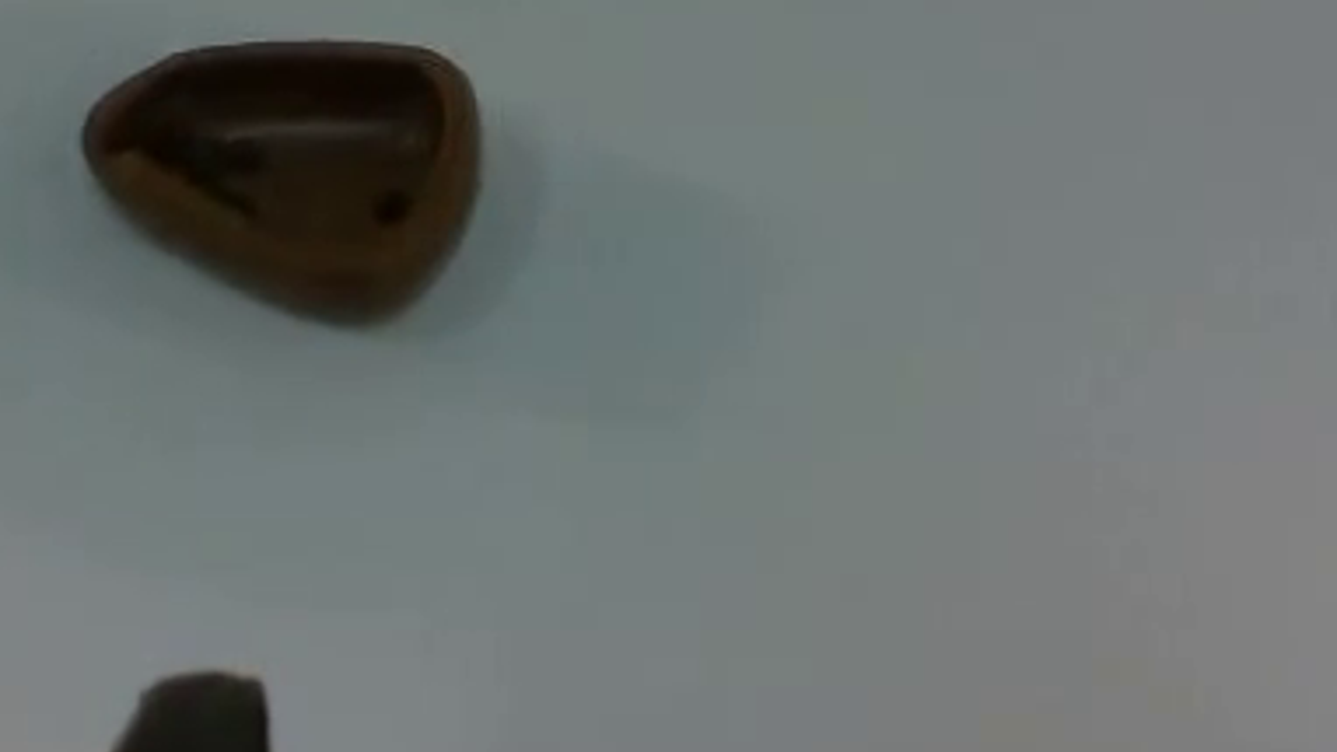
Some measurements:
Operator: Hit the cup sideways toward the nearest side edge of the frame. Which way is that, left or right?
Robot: left
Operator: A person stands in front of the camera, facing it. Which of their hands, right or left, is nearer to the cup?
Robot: right
